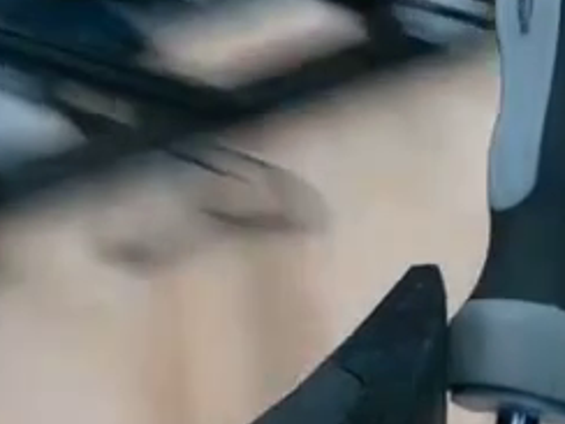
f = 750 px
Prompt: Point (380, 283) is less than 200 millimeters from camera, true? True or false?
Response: false

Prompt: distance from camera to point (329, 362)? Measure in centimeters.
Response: around 7.5 centimeters

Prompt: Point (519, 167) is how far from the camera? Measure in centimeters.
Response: around 9.9 centimeters

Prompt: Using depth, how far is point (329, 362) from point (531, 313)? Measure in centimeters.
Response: around 2.9 centimeters

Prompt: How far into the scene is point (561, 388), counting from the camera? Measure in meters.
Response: around 0.086 meters

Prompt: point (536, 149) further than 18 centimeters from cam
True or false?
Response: false

